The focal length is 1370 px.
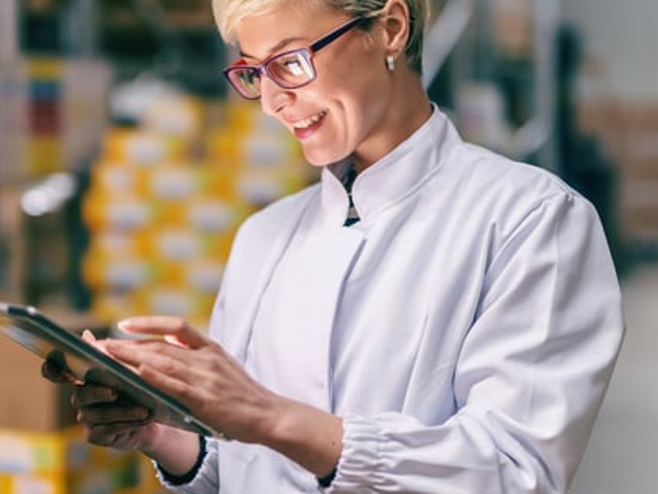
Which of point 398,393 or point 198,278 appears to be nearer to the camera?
point 398,393

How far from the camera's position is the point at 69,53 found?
19.6ft

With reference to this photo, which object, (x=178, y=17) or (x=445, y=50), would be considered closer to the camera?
(x=178, y=17)

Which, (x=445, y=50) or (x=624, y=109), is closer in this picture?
(x=445, y=50)

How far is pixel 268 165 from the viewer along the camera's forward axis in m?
4.90

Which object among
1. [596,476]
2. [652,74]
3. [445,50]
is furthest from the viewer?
[652,74]

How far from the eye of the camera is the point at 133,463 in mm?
3831

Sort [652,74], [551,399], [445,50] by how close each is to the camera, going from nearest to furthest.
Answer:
[551,399] → [445,50] → [652,74]

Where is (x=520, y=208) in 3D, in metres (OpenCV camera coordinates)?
(0.23, -0.05, 1.65)

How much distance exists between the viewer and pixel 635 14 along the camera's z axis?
55.7 feet

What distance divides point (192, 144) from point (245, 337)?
3393 millimetres

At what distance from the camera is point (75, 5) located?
19.2 feet

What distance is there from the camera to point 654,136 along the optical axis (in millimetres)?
14266

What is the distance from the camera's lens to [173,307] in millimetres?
4974

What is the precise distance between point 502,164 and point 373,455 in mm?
446

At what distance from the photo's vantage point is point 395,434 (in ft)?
4.94

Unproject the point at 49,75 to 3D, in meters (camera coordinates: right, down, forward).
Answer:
(-1.10, -0.67, 5.32)

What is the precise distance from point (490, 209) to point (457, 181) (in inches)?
3.3

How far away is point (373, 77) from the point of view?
1.70 metres

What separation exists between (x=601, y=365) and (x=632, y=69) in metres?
15.9

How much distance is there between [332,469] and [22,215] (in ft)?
13.6

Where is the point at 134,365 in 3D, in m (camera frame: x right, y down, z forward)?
(-0.21, 0.13, 1.45)

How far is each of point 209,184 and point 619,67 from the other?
1294 centimetres
